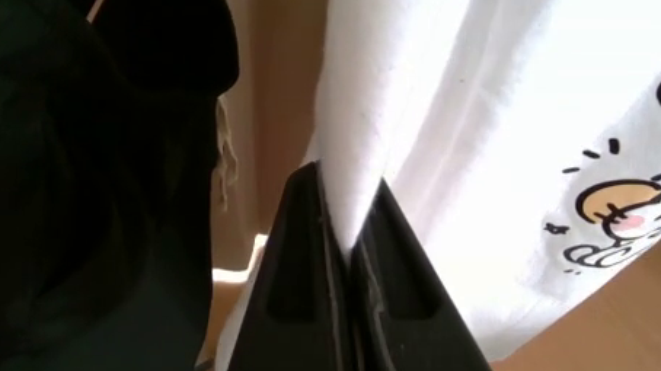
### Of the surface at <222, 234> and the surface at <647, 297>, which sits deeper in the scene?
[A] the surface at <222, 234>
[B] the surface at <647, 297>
B

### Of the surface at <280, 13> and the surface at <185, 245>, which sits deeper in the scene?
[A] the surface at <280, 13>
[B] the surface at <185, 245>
A

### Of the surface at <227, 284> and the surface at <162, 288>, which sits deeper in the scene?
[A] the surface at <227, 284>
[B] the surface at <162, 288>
A

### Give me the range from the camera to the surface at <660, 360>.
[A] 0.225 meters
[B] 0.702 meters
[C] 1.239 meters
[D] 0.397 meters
C

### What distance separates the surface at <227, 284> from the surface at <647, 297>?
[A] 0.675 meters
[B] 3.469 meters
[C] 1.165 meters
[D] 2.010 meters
C

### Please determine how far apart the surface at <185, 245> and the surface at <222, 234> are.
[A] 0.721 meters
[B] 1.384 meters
A

